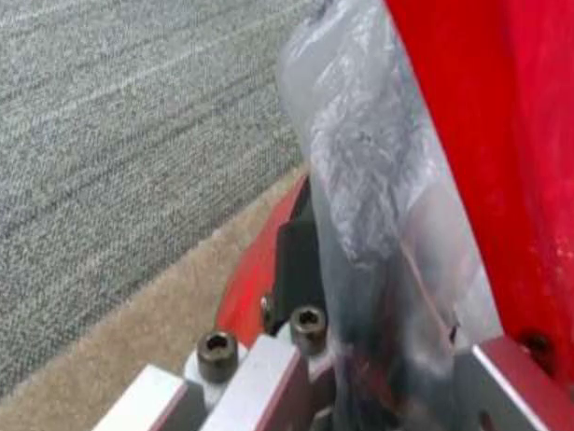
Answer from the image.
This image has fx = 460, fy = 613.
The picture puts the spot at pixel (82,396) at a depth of 35.8 centimetres.
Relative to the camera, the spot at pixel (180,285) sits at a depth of 42.8 centimetres.
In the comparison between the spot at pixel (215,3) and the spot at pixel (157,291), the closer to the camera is the spot at pixel (157,291).
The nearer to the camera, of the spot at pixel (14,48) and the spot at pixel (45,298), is the spot at pixel (45,298).
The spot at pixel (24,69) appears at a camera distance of 48.6 centimetres.
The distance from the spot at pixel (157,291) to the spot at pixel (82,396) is 9.1 centimetres.
